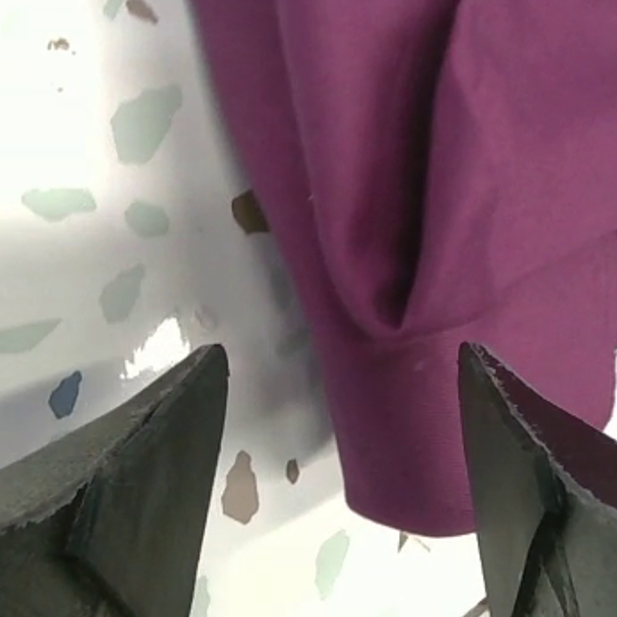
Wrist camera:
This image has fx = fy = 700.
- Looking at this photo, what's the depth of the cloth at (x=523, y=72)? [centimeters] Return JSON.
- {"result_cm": 17.3}
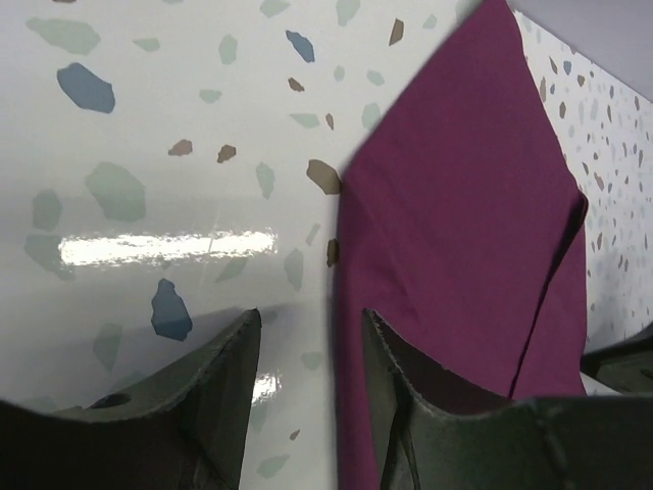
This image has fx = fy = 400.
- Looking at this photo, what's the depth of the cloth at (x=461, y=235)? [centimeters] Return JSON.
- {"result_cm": 23.9}
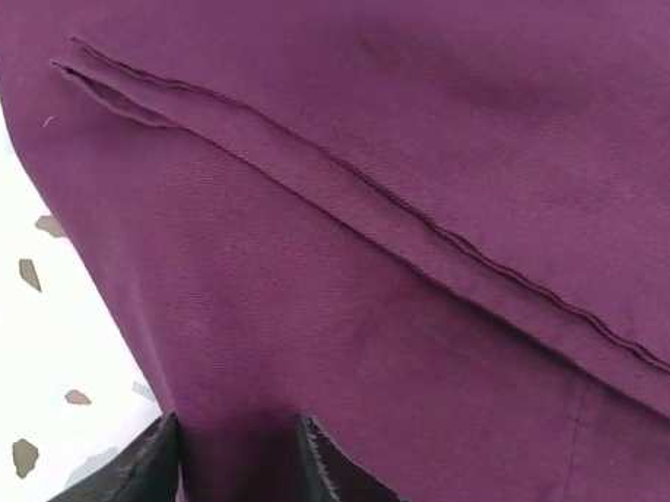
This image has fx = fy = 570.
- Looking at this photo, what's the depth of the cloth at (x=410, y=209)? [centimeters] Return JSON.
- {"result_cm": 15.1}
